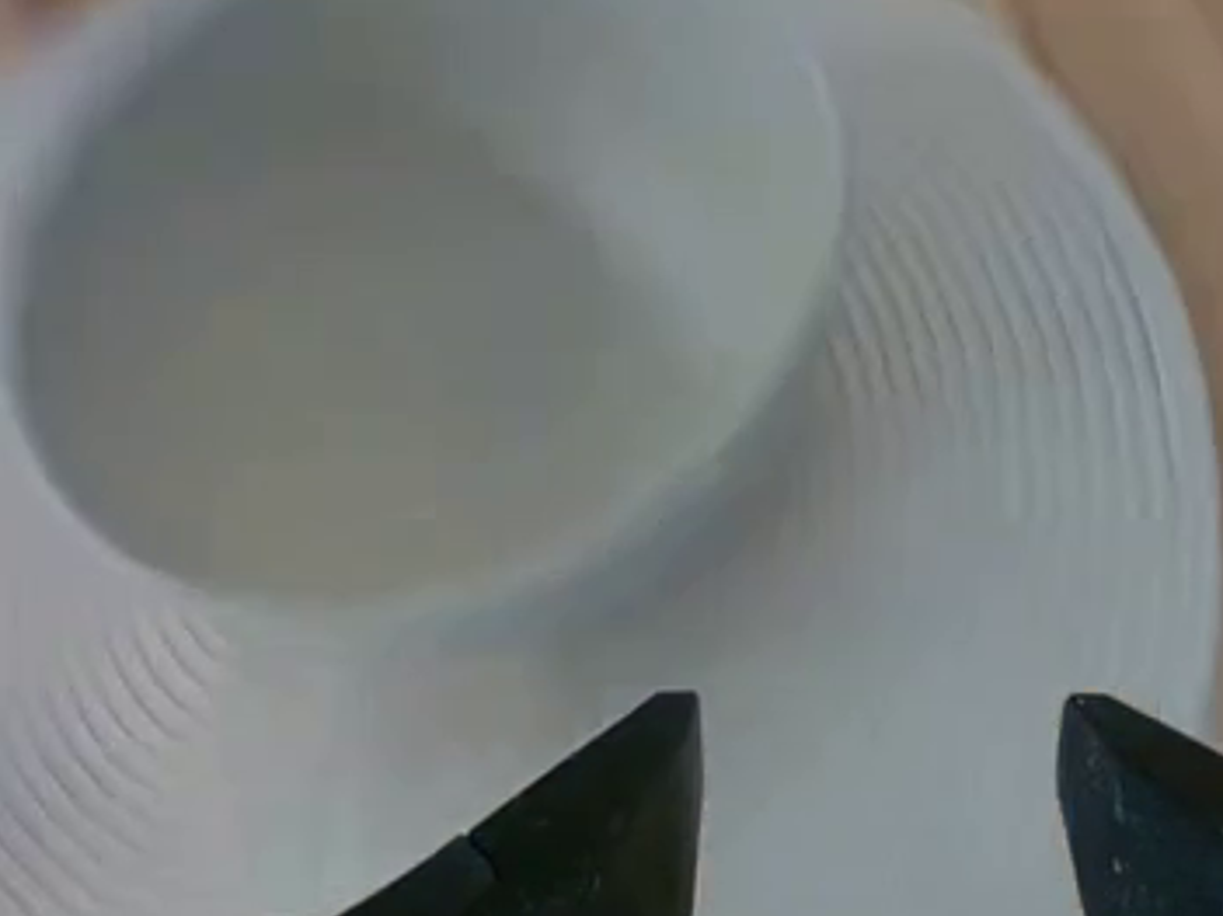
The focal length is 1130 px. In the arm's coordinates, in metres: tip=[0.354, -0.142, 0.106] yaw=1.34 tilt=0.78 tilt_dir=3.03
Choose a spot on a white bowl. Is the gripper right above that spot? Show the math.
White bowl: at (433, 238)
Where the gripper would land: (906, 884)
Error right in the image ≈ -0.108 m
Error up in the image ≈ 0.152 m
Image right, in the arm's axes = (cos(yaw), sin(yaw)) = (cos(1.34), sin(1.34)) = (0.229, 0.973)
Image up, in the arm's axes = (-sin(yaw), cos(yaw)) = (-0.973, 0.229)
Move = error right · image right + error up · image up = -0.108 · (0.229, 0.973) + 0.152 · (-0.973, 0.229) = (-0.173, -0.070) m
New position = tip + move = (0.354, -0.142) + (-0.173, -0.070) = (0.181, -0.212) m
Distance to move = √((-0.173)² + (-0.070)²) = 0.187 m
Lined up (within 0.02 m)? 0.187 ≥ 0.02, so no
